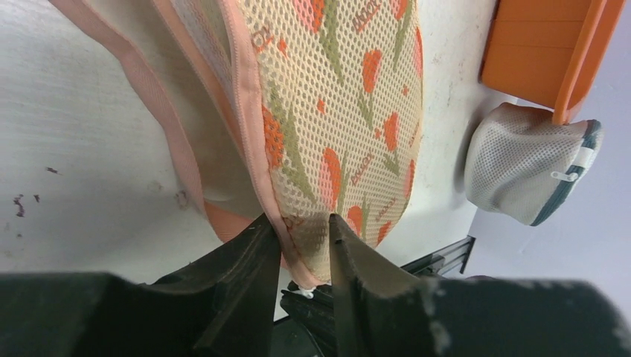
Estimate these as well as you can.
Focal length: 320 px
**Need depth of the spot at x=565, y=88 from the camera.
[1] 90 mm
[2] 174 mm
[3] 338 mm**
3

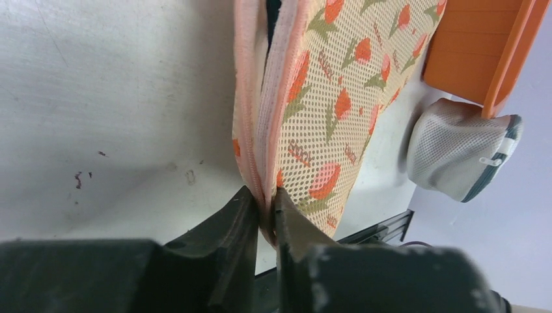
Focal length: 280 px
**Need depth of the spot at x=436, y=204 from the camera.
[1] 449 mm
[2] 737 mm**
2

